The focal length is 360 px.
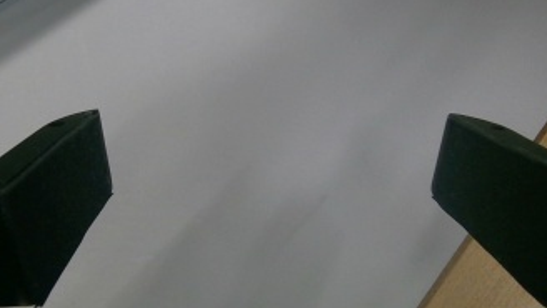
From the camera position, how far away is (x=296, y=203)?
13.9 cm

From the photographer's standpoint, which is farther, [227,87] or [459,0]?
[459,0]

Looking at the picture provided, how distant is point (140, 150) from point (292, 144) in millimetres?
64

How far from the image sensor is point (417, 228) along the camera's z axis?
0.442ft

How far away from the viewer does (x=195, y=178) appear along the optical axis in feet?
0.470

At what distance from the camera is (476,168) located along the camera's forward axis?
86mm

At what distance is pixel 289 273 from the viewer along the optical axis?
0.128 metres

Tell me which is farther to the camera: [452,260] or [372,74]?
[372,74]

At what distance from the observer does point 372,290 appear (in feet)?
0.413

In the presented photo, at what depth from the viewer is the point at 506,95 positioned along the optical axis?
6.29 inches

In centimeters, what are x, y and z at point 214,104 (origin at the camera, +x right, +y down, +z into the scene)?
(-2.7, -2.2, 15.9)

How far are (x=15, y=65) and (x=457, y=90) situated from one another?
21.0cm

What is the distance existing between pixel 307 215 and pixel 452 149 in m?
0.059

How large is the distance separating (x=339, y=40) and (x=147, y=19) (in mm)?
99

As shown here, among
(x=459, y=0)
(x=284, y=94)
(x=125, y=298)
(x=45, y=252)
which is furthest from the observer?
(x=459, y=0)

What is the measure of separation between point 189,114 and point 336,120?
2.50 inches

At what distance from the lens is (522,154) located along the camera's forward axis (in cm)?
7.4

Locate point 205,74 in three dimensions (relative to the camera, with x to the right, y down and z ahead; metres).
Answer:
(-0.032, -0.038, 0.166)

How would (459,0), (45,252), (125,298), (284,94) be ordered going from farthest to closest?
(459,0) → (284,94) → (125,298) → (45,252)

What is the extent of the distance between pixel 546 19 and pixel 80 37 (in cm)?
22.9

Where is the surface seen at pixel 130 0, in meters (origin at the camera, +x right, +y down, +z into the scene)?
(-0.078, -0.084, 0.188)

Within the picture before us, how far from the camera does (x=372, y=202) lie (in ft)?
0.457

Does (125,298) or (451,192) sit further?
(125,298)
